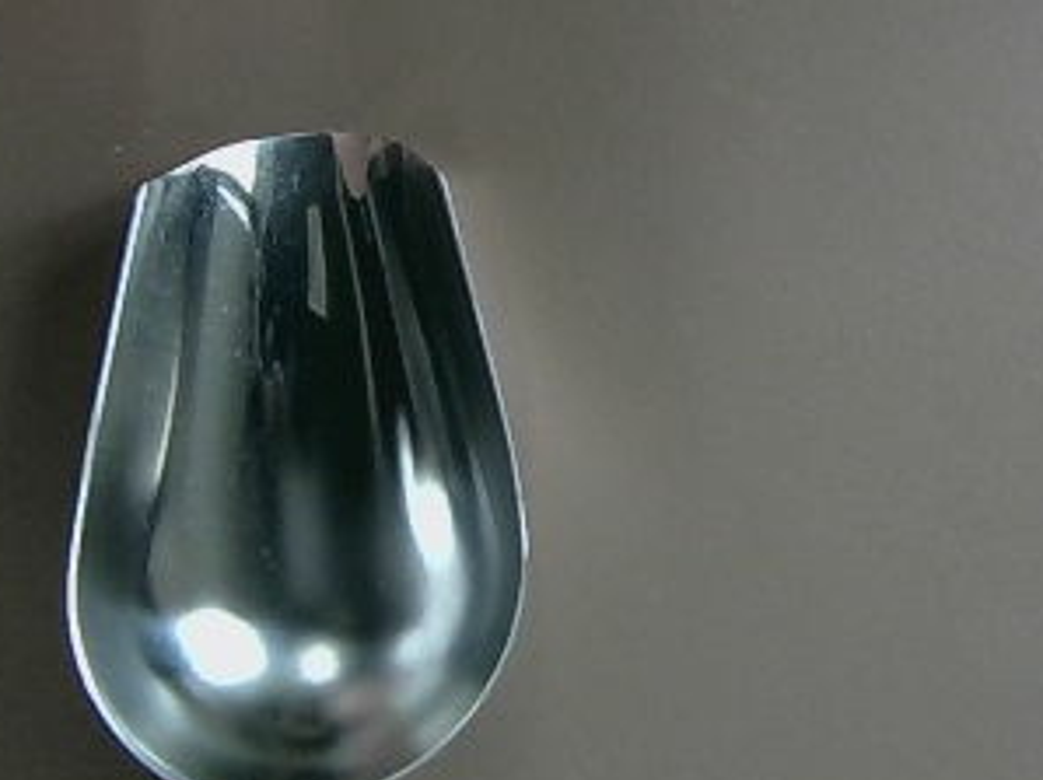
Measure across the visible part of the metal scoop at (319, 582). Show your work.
Actual size ≈ 9.8 cm
Opposite edges: (72, 547), (519, 611)
Size in pixels = √((519 − 72)² + (611 − 547)²) = 452 px
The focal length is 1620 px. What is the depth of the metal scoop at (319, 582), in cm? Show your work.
Distance from the camera = focal length × actual size / size in pixels = 1620 × 9.8 / 452 = 35.1 cm
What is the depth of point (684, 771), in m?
0.39
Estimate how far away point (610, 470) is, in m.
0.39
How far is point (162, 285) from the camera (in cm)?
36.4
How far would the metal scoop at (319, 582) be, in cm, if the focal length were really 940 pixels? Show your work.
Distance from the camera = focal length × actual size / size in pixels = 940 × 9.8 / 452 = 20.4 cm
